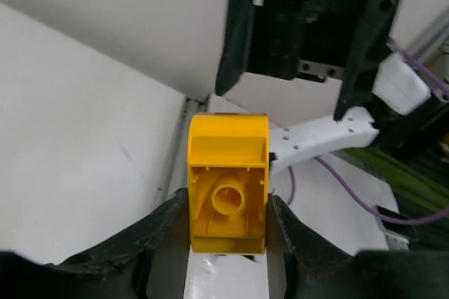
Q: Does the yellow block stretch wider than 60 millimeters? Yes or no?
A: no
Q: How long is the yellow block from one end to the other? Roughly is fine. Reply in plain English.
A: Looks like 57 millimeters.
